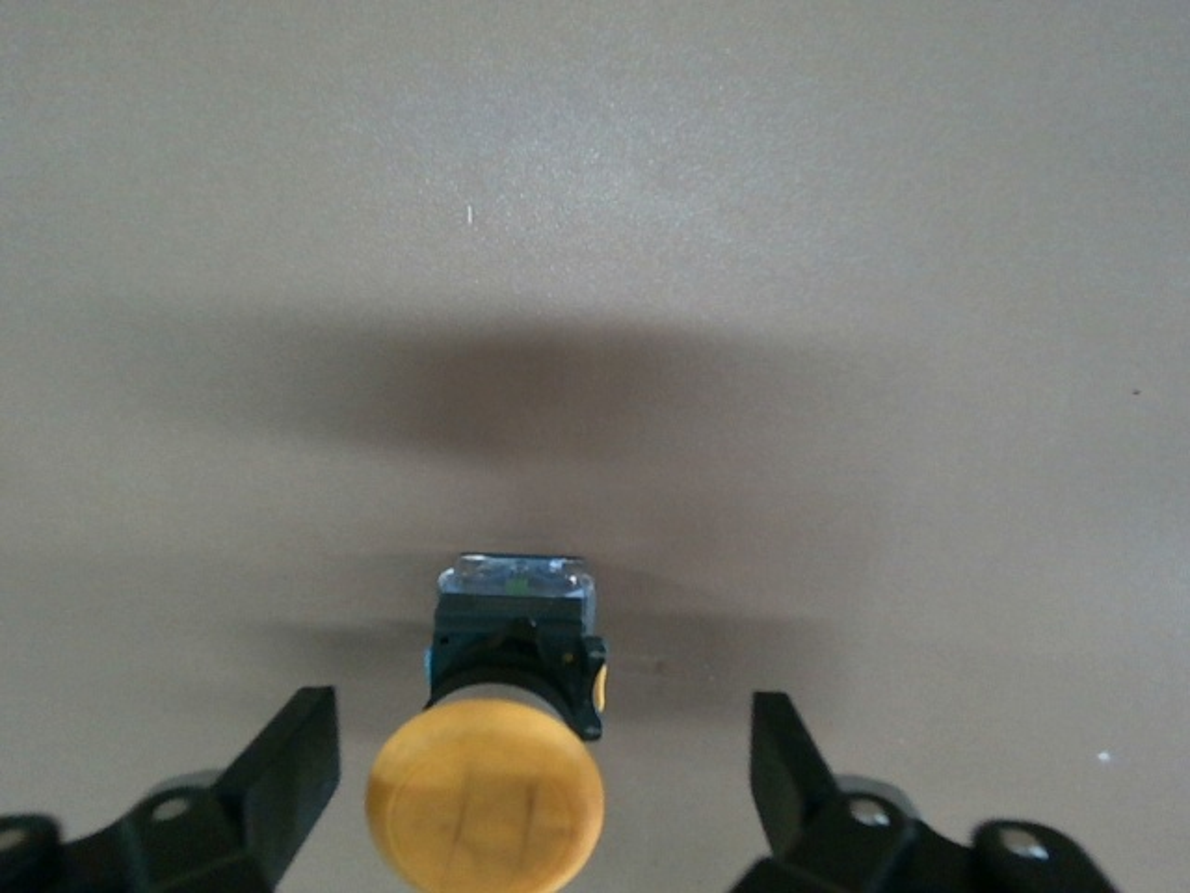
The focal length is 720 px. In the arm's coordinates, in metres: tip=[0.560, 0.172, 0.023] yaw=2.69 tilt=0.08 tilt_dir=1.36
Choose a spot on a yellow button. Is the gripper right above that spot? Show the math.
Yellow button: at (488, 802)
Where the gripper would land: (552, 711)
Offset right in the image ≈ -0.007 m
Offset up in the image ≈ 0.015 m, after correcting for the viewing angle (in raw pixels, the point is below the landing spot)
Image right, in the arm's axes = (cos(yaw), sin(yaw)) = (cos(2.69), sin(2.69)) = (-0.900, 0.436)
Image up, in the arm's axes = (-sin(yaw), cos(yaw)) = (-0.436, -0.900)
Move = offset right * image right + offset up * image up = -0.007 * (-0.900, 0.436) + 0.015 * (-0.436, -0.900) = (0.000, -0.017) m
Goal = tip + move = (0.560, 0.172) + (0.000, -0.017) = (0.560, 0.155) m
Length of the move = sqrt(0.000^2 + (-0.017)^2) = 0.017 m
Lined up (within 0.02 m)? 0.017 < 0.02, so yes
